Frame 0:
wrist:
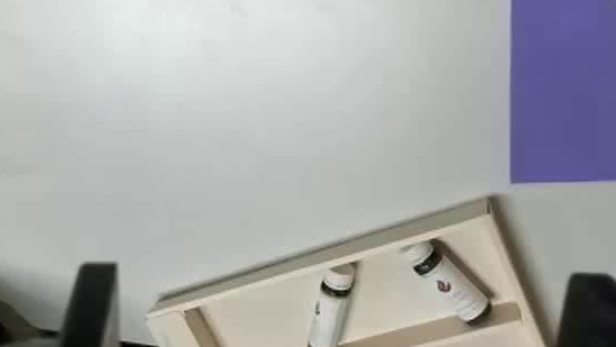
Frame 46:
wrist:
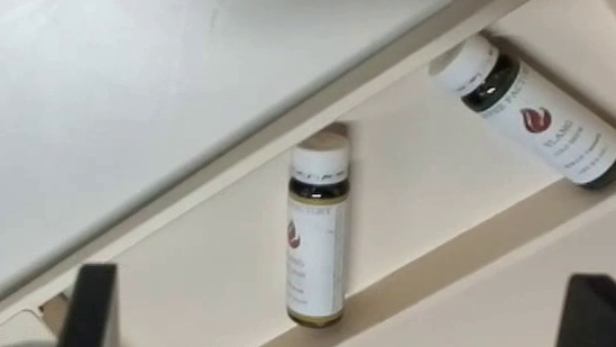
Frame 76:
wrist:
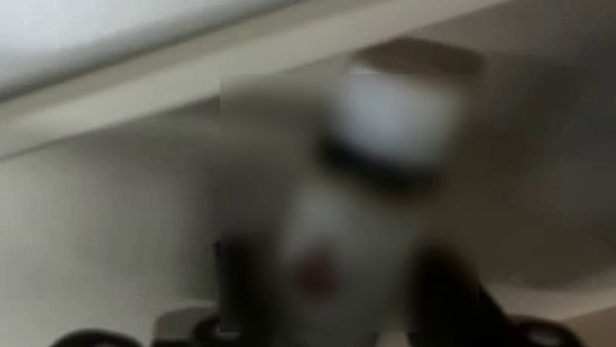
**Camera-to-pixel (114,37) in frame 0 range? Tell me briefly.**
The camera is 60 centimetres from pixel (114,37) in frame 0.

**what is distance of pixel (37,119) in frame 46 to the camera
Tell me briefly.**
Close to 32 centimetres.

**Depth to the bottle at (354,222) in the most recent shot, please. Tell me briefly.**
Depth: 14 centimetres.

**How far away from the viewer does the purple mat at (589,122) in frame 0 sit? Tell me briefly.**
The purple mat at (589,122) in frame 0 sits about 58 centimetres away.

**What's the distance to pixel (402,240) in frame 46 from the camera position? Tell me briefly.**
Maybe 35 centimetres.

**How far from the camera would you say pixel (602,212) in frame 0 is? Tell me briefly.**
Roughly 61 centimetres from the viewpoint.

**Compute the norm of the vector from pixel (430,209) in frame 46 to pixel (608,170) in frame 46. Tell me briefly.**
It comes to 7 centimetres.

